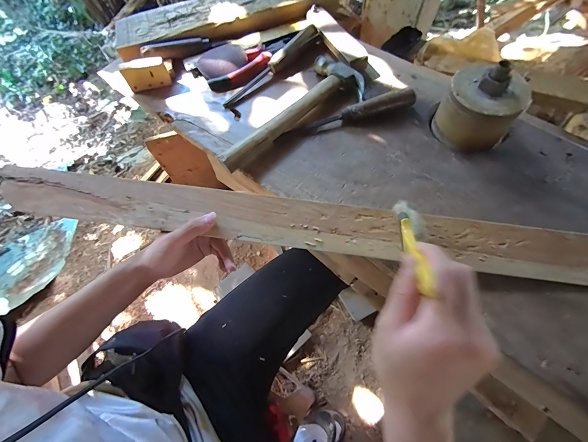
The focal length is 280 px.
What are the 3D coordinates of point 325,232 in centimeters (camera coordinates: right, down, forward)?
(4.0, 1.5, 35.7)

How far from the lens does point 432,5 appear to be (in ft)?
2.243

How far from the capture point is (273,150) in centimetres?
45.9

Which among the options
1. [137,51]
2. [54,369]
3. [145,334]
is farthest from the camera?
[137,51]

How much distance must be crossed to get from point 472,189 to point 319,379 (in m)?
0.828

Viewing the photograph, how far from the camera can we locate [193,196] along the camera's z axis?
371 millimetres

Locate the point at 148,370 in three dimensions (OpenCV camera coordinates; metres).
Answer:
(-0.243, 0.249, 0.476)

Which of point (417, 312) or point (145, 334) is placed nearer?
point (417, 312)

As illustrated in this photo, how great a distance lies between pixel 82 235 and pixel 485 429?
1.899 m

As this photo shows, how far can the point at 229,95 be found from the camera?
0.522 meters

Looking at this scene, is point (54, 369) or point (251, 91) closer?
point (54, 369)

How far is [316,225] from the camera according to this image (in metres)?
0.359

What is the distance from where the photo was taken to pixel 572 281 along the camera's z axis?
0.338 metres

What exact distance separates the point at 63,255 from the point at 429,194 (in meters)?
1.708

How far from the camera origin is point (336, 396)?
947 mm

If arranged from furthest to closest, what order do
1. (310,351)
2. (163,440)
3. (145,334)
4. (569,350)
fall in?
1. (310,351)
2. (145,334)
3. (163,440)
4. (569,350)

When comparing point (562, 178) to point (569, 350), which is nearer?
point (569, 350)

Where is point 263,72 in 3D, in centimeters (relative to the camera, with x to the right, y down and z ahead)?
(-5.7, -27.6, 52.9)

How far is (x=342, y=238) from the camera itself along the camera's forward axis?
13.99 inches

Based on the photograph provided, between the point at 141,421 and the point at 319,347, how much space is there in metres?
0.746

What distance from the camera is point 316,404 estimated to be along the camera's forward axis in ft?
3.090

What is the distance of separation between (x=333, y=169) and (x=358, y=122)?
0.100m

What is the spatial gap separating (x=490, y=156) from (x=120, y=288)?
1.849 ft
